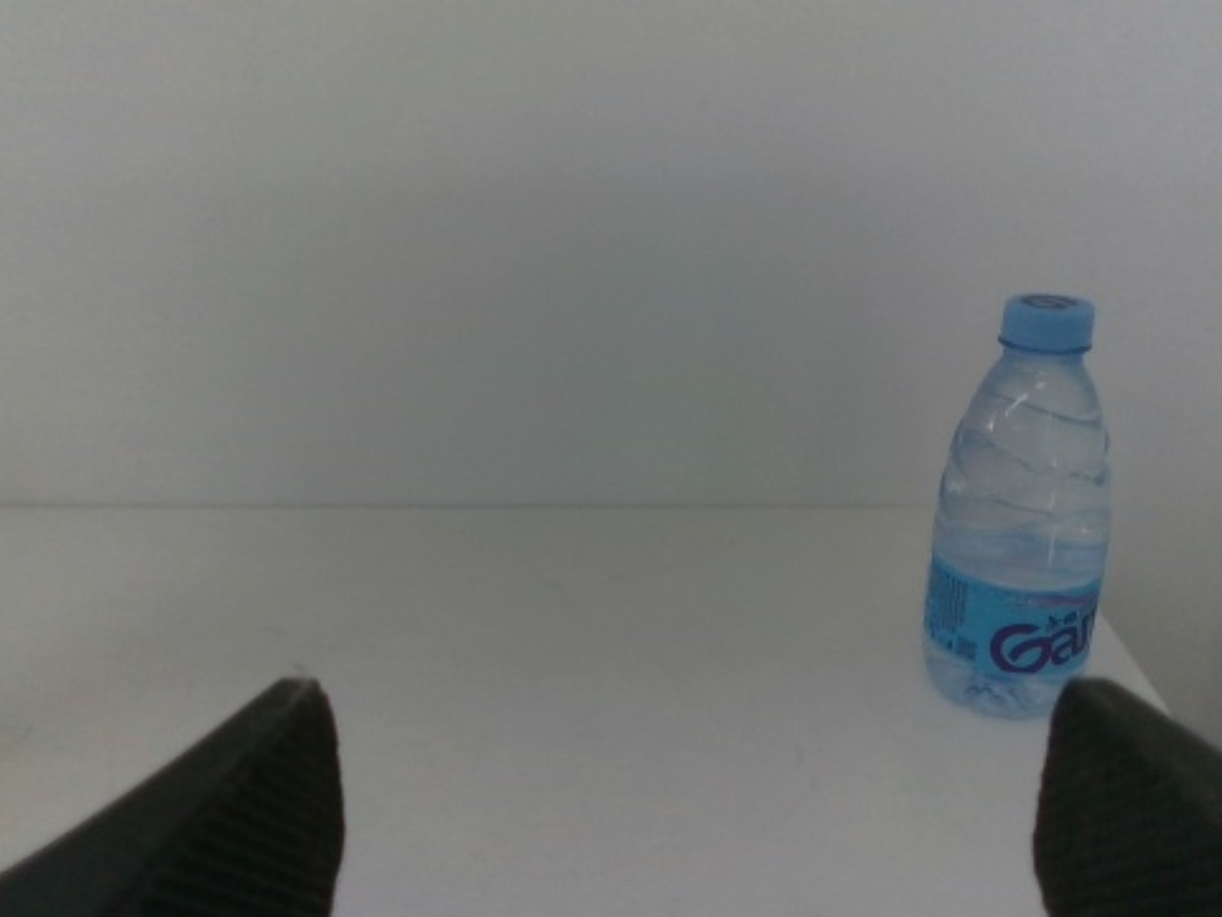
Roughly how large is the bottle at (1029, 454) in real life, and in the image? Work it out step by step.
Actual size: about 16.5 cm
Endpoints: (999, 714), (1048, 296)
Size in the image = sqrt((1048 - 999)^2 + (714 - 296)^2) = 421 px
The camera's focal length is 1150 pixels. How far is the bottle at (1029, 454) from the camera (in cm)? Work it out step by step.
Distance from the camera = focal length * actual size / size in the image = 1150 * 16.5 / 421 = 45.1 cm
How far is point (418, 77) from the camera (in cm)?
57.3
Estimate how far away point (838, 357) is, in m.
0.626
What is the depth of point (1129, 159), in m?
0.581
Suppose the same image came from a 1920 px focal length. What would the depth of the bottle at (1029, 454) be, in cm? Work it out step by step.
Distance from the camera = focal length * actual size / size in the image = 1920 * 16.5 / 421 = 75.2 cm
